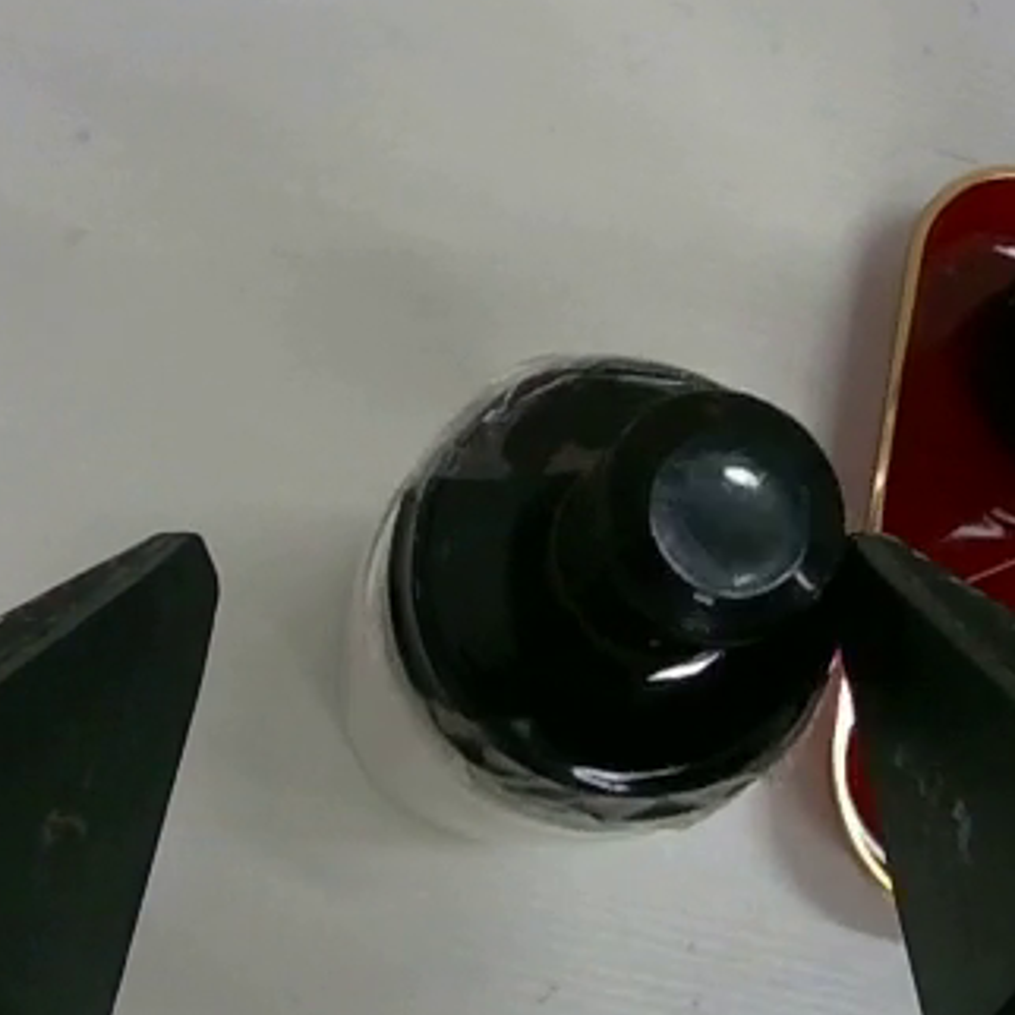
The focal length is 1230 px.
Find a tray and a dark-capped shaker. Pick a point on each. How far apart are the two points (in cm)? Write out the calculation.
Tray: at (934, 442), depth ~ 27.8 cm
Dark-capped shaker: at (613, 600), depth ~ 13.0 cm
Difference across the image ~ 8.1 cm
Depth difference = 27.8 - 13.0 = 14.8 cm
Straight-line distance = sqrt(difference across the image**2 + depth difference**2) = sqrt(8.1**2 + 14.8**2) = 16.9 cm
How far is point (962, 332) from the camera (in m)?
0.286
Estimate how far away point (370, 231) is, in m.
0.276
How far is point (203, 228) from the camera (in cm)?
27.1
